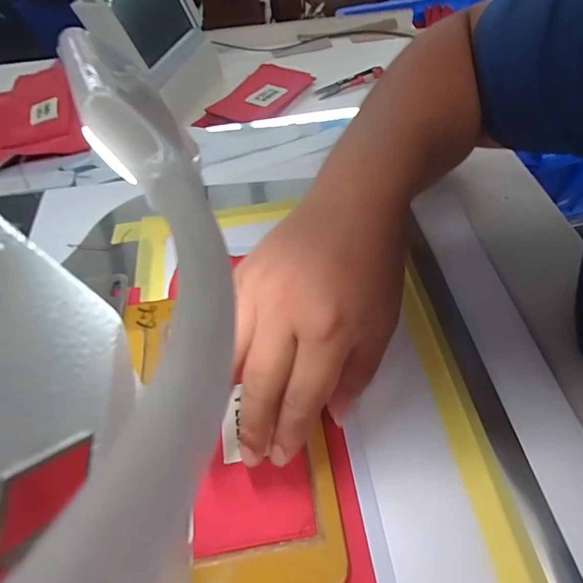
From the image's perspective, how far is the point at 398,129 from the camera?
0.301 meters

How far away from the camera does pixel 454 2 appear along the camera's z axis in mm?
822

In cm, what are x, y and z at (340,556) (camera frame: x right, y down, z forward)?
(2.7, 14.4, 21.8)

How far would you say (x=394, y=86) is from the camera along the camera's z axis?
12.18 inches

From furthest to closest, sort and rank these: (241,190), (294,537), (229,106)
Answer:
(229,106) → (241,190) → (294,537)

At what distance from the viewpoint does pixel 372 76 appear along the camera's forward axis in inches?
21.25

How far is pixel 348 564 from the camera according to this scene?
8.51 inches

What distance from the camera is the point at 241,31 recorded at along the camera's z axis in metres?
0.605

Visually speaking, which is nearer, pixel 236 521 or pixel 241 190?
pixel 236 521

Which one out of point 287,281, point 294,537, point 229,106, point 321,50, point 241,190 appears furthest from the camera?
point 321,50

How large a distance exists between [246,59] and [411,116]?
416 mm

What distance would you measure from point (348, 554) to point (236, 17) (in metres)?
1.843

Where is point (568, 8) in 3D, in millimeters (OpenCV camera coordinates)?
(164, -167, 225)

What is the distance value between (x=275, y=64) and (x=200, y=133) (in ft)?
0.734

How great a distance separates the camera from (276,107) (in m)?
0.506

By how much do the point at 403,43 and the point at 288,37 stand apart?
0.189m

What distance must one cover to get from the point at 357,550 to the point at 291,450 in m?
0.068

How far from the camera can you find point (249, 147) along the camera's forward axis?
0.431 m

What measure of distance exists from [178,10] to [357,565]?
0.625 metres

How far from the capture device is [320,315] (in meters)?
0.191

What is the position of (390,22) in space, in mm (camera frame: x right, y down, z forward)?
(164, -445, 635)

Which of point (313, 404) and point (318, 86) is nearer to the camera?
point (313, 404)

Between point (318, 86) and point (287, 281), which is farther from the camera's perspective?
point (318, 86)
